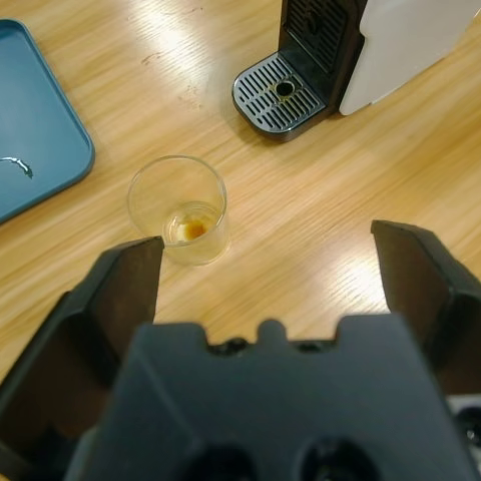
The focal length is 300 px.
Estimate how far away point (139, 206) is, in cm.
23.2
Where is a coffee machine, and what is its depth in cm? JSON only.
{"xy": [347, 52], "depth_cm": 24.5}
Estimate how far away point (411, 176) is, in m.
0.323
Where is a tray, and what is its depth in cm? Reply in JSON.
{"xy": [14, 144], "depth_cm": 30.3}
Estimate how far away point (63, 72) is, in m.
0.328
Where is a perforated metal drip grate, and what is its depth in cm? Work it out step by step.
Pixel: (275, 99)
Endpoints: (248, 69), (298, 124)
Size in pixels = √((298 - 248)² + (124 - 69)²) = 74 px
Actual size ≈ 8.0 cm
Distance = focal length · actual size / size in pixels = 300 · 8.0 / 74 = 32.4 cm
